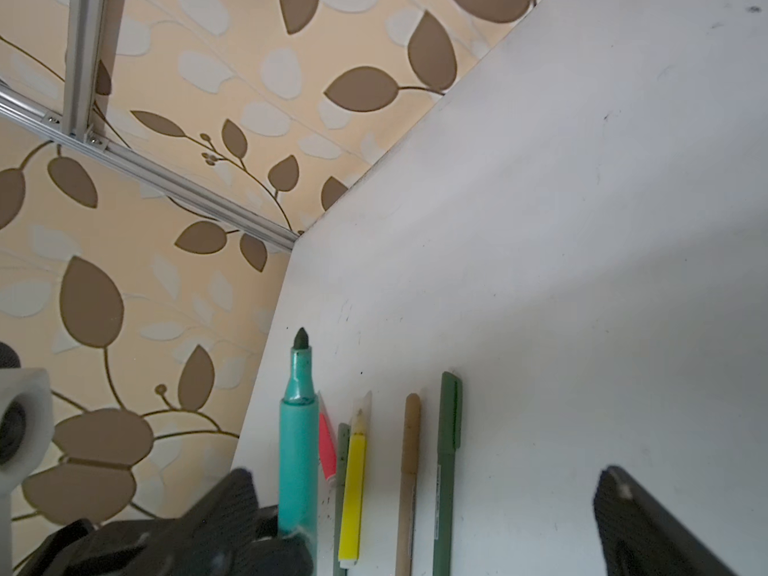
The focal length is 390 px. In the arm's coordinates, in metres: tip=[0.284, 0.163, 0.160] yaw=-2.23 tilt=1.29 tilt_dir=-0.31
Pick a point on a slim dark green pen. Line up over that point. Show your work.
Slim dark green pen: at (445, 489)
Where the gripper would land: (682, 541)
Gap right in the image ≈ -0.142 m
Gap up in the image ≈ 0.038 m
Image right, in the arm's axes = (cos(yaw), sin(yaw)) = (cos(-2.23), sin(-2.23)) = (-0.612, -0.790)
Image up, in the arm's axes = (-sin(yaw), cos(yaw)) = (0.790, -0.612)
Move = gap right · image right + gap up · image up = -0.142 · (-0.612, -0.790) + 0.038 · (0.790, -0.612) = (0.117, 0.089) m
Target = tip + move = (0.284, 0.163) + (0.117, 0.089) = (0.401, 0.252) m
Length of the move = √(0.117² + 0.089²) = 0.147 m
Lined up to begin with (within 0.02 m)? 0.147 ≥ 0.02, so no
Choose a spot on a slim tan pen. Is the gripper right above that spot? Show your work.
Slim tan pen: at (407, 502)
Where the gripper would land: (682, 541)
Gap right in the image ≈ -0.187 m
Gap up in the image ≈ 0.036 m
Image right, in the arm's axes = (cos(yaw), sin(yaw)) = (cos(-2.23), sin(-2.23)) = (-0.612, -0.790)
Image up, in the arm's axes = (-sin(yaw), cos(yaw)) = (0.790, -0.612)
Move = gap right · image right + gap up · image up = -0.187 · (-0.612, -0.790) + 0.036 · (0.790, -0.612) = (0.143, 0.126) m
Target = tip + move = (0.284, 0.163) + (0.143, 0.126) = (0.427, 0.289) m
Length of the move = √(0.143² + 0.126²) = 0.191 m
Lined up (within 0.02 m)? 0.191 ≥ 0.02, so no
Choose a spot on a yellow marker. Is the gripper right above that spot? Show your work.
Yellow marker: at (355, 502)
Where the gripper would land: (682, 541)
Gap right in the image ≈ -0.258 m
Gap up in the image ≈ 0.043 m
Image right, in the arm's axes = (cos(yaw), sin(yaw)) = (cos(-2.23), sin(-2.23)) = (-0.612, -0.790)
Image up, in the arm's axes = (-sin(yaw), cos(yaw)) = (0.790, -0.612)
Move = gap right · image right + gap up · image up = -0.258 · (-0.612, -0.790) + 0.043 · (0.790, -0.612) = (0.192, 0.178) m
Target = tip + move = (0.284, 0.163) + (0.192, 0.178) = (0.476, 0.341) m
Length of the move = √(0.192² + 0.178²) = 0.262 m
Lined up (within 0.02 m)? 0.262 ≥ 0.02, so no
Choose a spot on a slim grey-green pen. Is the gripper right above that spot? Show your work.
Slim grey-green pen: at (340, 575)
Where the gripper would land: (682, 541)
Gap right in the image ≈ -0.273 m
Gap up in the image ≈ -0.007 m
Image right, in the arm's axes = (cos(yaw), sin(yaw)) = (cos(-2.23), sin(-2.23)) = (-0.612, -0.790)
Image up, in the arm's axes = (-sin(yaw), cos(yaw)) = (0.790, -0.612)
Move = gap right · image right + gap up · image up = -0.273 · (-0.612, -0.790) + (-0.007) · (0.790, -0.612) = (0.162, 0.220) m
Target = tip + move = (0.284, 0.163) + (0.162, 0.220) = (0.446, 0.383) m
Length of the move = √(0.162² + 0.220²) = 0.273 m
Lined up (within 0.02 m)? 0.273 ≥ 0.02, so no
